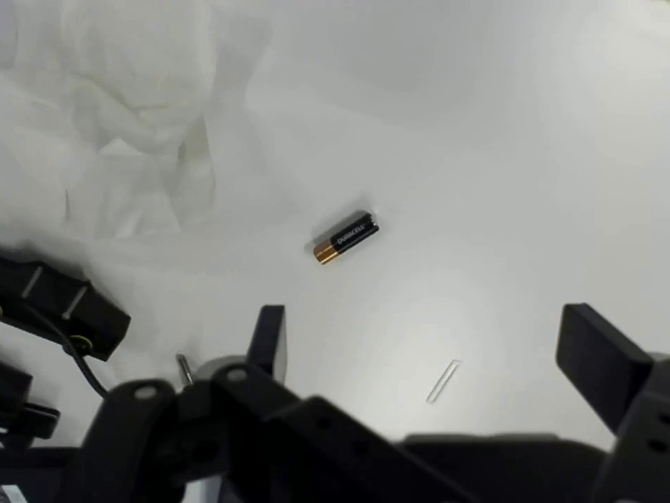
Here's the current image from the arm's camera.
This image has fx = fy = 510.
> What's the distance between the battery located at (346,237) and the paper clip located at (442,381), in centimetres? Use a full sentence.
A string stretched from the battery located at (346,237) to the paper clip located at (442,381) would measure 19.0 centimetres.
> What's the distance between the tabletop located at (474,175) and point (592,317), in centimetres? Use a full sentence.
A string stretched from the tabletop located at (474,175) to point (592,317) would measure 22.0 centimetres.
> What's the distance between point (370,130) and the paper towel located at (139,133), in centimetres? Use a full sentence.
A string stretched from point (370,130) to the paper towel located at (139,133) would measure 14.6 centimetres.
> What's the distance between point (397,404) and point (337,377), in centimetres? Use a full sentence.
A string stretched from point (397,404) to point (337,377) would measure 6.8 centimetres.
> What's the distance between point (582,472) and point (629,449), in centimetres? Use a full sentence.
A string stretched from point (582,472) to point (629,449) would measure 0.9 centimetres.
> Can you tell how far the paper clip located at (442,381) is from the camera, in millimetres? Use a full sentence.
From the viewpoint of this photo, the paper clip located at (442,381) is 468 millimetres away.
